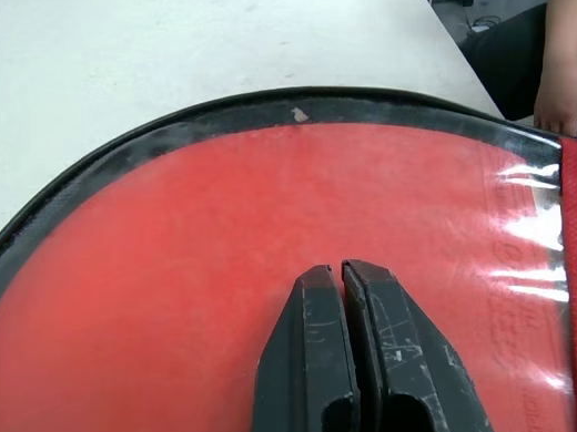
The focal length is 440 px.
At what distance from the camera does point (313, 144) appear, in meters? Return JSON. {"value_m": 0.148}
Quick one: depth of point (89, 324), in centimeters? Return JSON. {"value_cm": 10.9}
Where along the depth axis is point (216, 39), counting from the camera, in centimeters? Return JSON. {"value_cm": 28.4}
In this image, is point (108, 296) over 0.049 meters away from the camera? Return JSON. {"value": true}
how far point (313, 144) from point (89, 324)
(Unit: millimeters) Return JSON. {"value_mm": 87}
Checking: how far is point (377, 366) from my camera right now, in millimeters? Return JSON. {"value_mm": 65}
